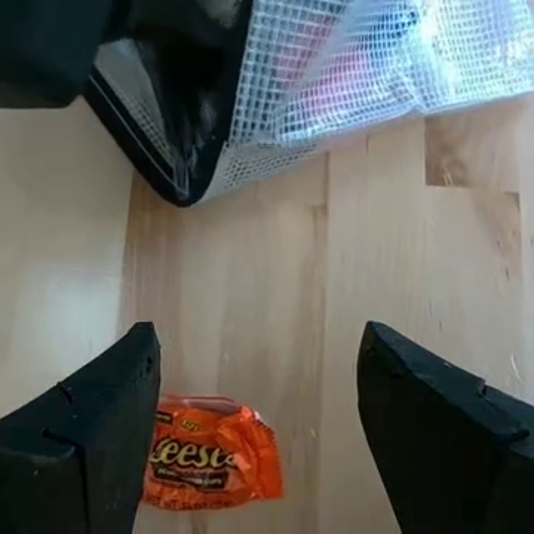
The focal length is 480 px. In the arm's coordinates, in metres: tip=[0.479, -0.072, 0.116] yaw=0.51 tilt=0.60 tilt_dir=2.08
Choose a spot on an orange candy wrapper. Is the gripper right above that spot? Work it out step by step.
Orange candy wrapper: pixel (212, 469)
Going straight down, the gripper lands at: (243, 368)
Offset right in the image ≈ -0.013 m
Offset up in the image ≈ -0.040 m
Image right, in the arm's axes = (cos(yaw), sin(yaw)) = (cos(0.51), sin(0.51)) = (0.873, 0.488)
Image up, in the arm's axes = (-sin(yaw), cos(yaw)) = (-0.488, 0.873)
Move = offset right × image right + offset up × image up = -0.013 × (0.873, 0.488) + (-0.040) × (-0.488, 0.873) = (0.008, -0.041) m
New position = tip + move = (0.479, -0.072) + (0.008, -0.041) = (0.487, -0.113) m
Length of the move = √(0.008² + (-0.041)²) = 0.042 m
Lined up (within 0.02 m)? 0.042 ≥ 0.02, so no
